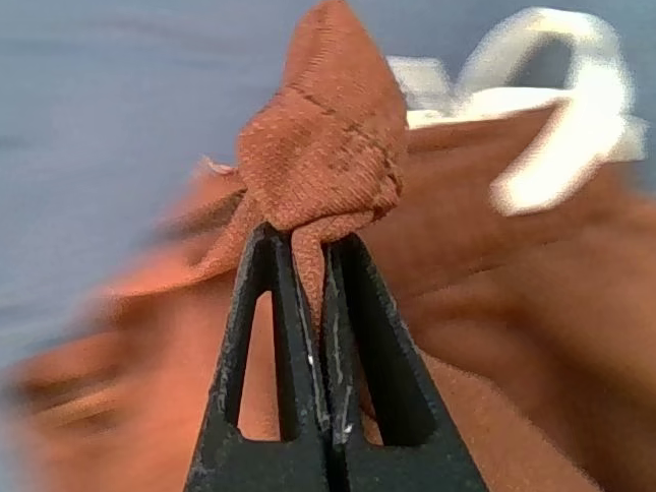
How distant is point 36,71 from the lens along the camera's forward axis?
0.908 ft

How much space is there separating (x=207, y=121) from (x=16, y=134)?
91 millimetres

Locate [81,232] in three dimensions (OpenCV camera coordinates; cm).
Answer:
(-10.6, -0.6, 27.1)

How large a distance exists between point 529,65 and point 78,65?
183 millimetres

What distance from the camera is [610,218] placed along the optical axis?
221 mm

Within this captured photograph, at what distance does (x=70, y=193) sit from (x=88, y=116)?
0.034 meters

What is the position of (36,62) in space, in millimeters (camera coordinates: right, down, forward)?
(-130, -82, 277)

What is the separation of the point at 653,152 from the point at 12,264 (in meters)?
0.255

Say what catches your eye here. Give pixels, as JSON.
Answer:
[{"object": "white drawstring", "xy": [595, 109]}]

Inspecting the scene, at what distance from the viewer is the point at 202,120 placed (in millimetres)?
264

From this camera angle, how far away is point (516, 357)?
22.3 cm

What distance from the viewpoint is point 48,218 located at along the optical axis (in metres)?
0.273

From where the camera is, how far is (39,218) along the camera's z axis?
0.900 feet

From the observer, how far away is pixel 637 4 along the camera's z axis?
240 mm

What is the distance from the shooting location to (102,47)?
27.2 cm
